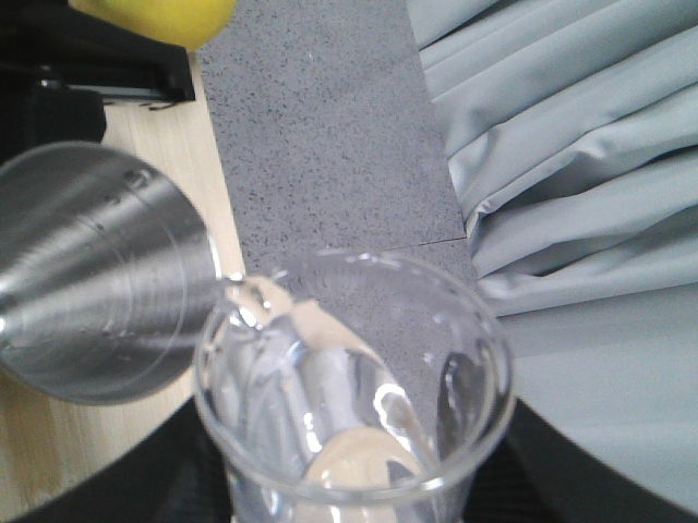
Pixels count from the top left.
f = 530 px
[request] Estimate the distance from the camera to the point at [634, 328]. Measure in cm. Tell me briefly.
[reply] Maybe 50.3 centimetres.
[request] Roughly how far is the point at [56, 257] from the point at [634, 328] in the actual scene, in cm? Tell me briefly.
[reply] About 51.4 centimetres, straight-line.
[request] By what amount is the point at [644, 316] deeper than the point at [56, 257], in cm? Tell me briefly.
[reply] Around 38.9 centimetres deeper.
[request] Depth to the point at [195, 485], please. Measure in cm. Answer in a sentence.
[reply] The point at [195, 485] sits about 7.5 centimetres away.
